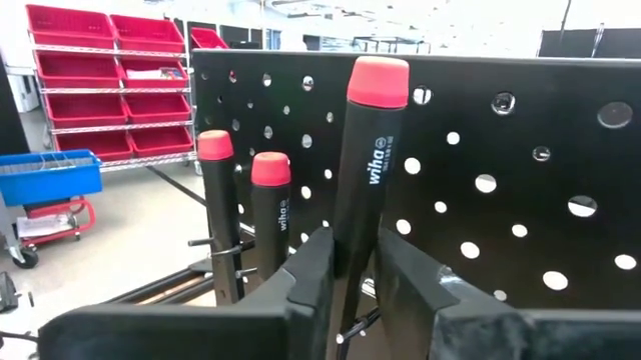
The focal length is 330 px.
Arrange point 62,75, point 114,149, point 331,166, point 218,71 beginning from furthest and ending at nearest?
1. point 114,149
2. point 62,75
3. point 218,71
4. point 331,166

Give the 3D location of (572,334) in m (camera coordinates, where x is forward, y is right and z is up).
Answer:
(0.035, 0.027, -0.017)

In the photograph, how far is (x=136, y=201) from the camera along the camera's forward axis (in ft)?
9.086

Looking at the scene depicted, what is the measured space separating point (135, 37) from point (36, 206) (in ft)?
5.628

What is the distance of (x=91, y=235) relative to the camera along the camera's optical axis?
87.93 inches

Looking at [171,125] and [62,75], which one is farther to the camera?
[171,125]

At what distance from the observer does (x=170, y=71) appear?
3.178 meters

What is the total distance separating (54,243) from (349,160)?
2.739 m

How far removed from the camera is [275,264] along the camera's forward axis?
0.440 ft

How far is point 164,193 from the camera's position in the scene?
295.9 centimetres

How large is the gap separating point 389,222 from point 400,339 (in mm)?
59

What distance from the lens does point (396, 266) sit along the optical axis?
0.079 metres

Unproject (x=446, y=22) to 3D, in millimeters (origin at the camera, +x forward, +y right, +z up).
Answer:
(4259, 1656, 2124)

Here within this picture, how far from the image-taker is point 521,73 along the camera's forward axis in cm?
9.1

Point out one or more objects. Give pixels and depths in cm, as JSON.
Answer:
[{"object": "red cap", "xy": [379, 82], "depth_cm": 7.5}]

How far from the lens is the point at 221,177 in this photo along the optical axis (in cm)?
14.4

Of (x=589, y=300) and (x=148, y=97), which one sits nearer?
(x=589, y=300)
